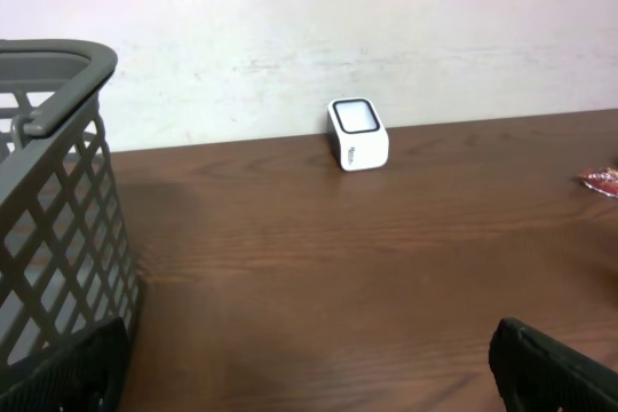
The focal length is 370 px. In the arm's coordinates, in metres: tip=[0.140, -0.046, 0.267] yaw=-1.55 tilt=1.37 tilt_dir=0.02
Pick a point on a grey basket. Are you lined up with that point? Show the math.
Grey basket: pixel (38, 279)
Spot straight below the gripper: below the image
Gap right in the image ≈ -0.149 m
Gap up in the image ≈ 0.083 m
Image right, in the arm's axes = (cos(yaw), sin(yaw)) = (cos(-1.55), sin(-1.55)) = (0.021, -1.000)
Image up, in the arm's axes = (-sin(yaw), cos(yaw)) = (1.000, 0.021)
Move = gap right × image right + gap up × image up = -0.149 × (0.021, -1.000) + 0.083 × (1.000, 0.021) = (0.080, 0.151) m
New position = tip + move = (0.140, -0.046) + (0.080, 0.151) = (0.220, 0.105) m
Distance to move = √(0.080² + 0.151²) = 0.171 m
Lined up (within 0.02 m)? 0.171 ≥ 0.02, so no
